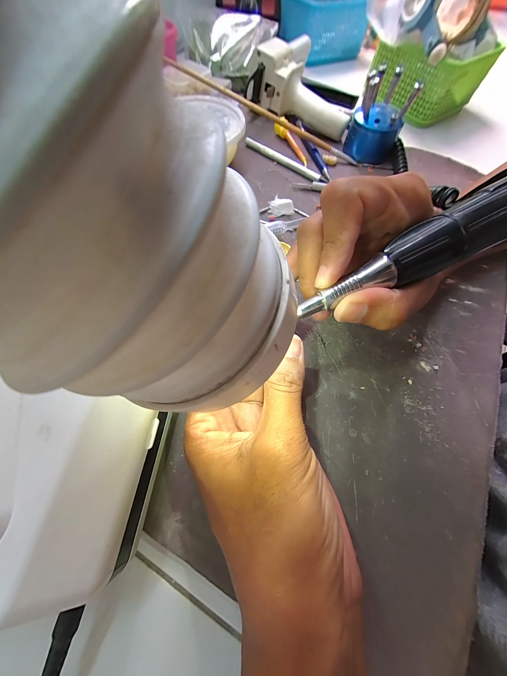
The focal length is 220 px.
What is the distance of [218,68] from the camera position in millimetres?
331

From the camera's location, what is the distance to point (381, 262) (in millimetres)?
111

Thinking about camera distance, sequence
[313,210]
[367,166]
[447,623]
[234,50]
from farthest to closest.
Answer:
[234,50], [367,166], [313,210], [447,623]

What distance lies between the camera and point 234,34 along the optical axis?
1.067ft

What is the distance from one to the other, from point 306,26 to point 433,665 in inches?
28.58

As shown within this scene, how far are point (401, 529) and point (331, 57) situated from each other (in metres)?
0.68

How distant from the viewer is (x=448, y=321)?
19.7 cm

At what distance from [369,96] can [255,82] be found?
0.512 ft

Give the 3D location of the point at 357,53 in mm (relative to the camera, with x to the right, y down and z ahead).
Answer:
(195, -534, 414)

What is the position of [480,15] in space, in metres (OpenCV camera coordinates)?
(0.299, -0.425, 0.291)

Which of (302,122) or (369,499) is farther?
(302,122)

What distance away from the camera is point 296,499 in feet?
0.26

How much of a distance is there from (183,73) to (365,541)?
0.48 meters

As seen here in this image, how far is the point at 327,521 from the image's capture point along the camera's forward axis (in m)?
0.08

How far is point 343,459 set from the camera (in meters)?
0.15

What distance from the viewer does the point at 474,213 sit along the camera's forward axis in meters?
0.10

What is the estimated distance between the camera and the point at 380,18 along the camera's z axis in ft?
0.94

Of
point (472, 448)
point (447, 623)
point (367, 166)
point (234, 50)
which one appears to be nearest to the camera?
point (447, 623)

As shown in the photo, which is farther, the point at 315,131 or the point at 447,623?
the point at 315,131

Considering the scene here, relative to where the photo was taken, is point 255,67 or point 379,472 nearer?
point 379,472

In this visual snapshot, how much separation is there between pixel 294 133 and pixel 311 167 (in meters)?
0.04

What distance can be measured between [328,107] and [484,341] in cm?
32.8

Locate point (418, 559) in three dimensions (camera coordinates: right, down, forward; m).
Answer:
(0.098, 0.132, 0.131)
